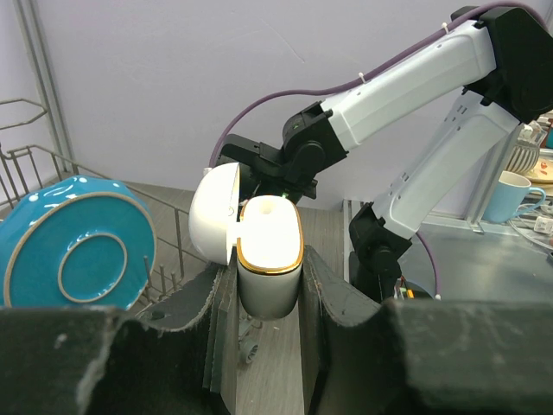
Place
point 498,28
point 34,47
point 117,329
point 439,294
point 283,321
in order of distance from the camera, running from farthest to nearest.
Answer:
point 34,47
point 439,294
point 283,321
point 498,28
point 117,329

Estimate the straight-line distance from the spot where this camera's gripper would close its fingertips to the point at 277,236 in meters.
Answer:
0.033

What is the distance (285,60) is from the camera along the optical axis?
0.688 metres

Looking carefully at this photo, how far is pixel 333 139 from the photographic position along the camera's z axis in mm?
382

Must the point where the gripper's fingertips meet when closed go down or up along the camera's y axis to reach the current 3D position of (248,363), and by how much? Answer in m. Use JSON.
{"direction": "down", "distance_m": 0.177}

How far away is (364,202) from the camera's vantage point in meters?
0.821

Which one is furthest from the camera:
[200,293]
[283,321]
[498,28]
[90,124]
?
[90,124]

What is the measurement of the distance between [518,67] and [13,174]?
3.054 ft

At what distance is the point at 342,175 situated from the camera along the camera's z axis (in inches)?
31.32

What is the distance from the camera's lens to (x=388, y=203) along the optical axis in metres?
0.456

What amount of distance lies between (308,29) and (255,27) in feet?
0.343

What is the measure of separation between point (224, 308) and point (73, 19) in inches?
34.23

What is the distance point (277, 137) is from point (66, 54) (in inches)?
20.02

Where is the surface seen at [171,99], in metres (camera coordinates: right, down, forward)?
(-0.240, -0.248, 0.767)

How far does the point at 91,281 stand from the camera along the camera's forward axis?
0.374 metres

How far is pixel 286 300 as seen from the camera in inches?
4.50

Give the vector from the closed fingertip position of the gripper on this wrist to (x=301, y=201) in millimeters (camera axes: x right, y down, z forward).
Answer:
(64, -37, 689)

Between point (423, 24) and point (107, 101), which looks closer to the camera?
point (423, 24)

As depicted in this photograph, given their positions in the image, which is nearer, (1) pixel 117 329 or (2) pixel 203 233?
(1) pixel 117 329

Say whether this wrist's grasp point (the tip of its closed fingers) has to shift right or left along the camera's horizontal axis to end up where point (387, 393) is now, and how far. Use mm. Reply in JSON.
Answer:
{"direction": "right", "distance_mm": 16}

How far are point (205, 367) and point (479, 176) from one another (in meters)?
0.812

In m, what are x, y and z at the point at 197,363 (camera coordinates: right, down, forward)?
(-0.014, 0.027, 0.058)

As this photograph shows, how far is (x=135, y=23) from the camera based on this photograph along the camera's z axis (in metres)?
0.698

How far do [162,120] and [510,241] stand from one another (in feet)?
2.712

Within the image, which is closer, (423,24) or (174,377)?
(174,377)

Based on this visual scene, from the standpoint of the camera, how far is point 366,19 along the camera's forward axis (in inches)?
24.86

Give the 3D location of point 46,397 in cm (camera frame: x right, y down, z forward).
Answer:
(-2.0, 1.6, 2.9)
